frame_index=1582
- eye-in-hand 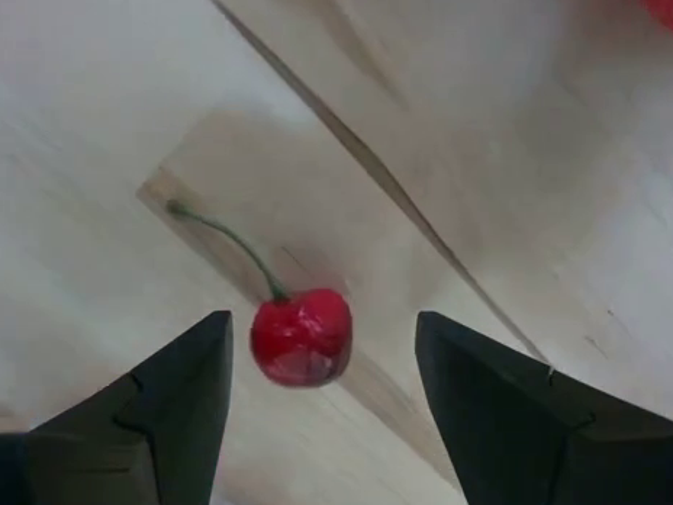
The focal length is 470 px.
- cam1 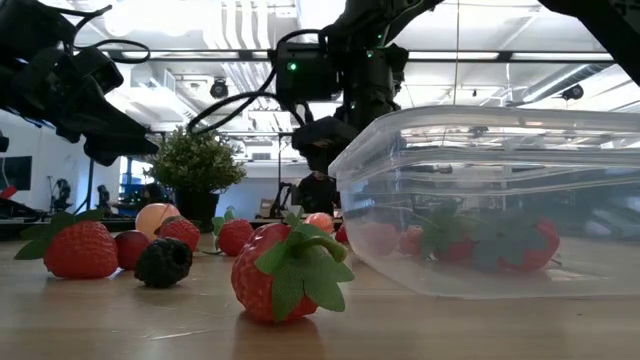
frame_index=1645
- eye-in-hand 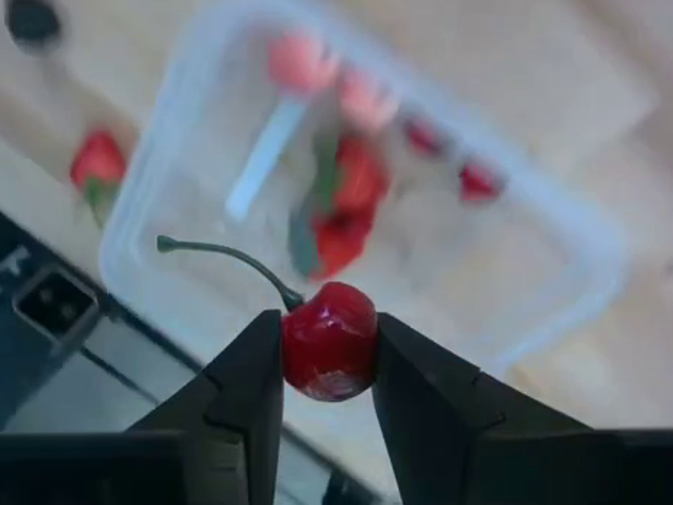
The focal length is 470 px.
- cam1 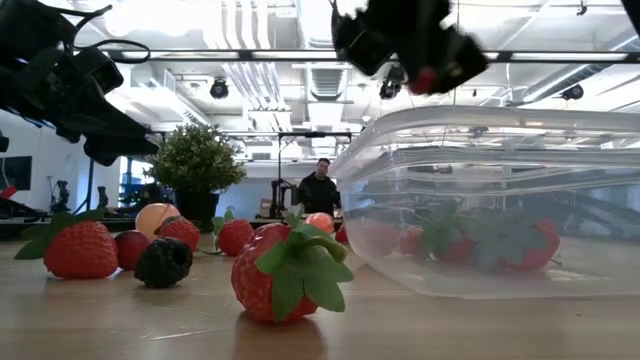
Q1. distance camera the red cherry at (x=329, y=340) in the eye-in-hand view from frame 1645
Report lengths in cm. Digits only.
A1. 9.9

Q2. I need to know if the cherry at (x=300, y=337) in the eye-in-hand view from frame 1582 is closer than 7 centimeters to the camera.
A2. Nope

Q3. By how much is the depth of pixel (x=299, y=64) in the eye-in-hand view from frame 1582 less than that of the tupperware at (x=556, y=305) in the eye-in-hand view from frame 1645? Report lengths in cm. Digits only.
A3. 18.1

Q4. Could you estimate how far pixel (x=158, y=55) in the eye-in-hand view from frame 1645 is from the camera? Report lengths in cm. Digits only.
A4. 23.9

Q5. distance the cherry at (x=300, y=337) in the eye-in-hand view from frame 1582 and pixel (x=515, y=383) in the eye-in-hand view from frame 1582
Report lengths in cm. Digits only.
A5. 4.5

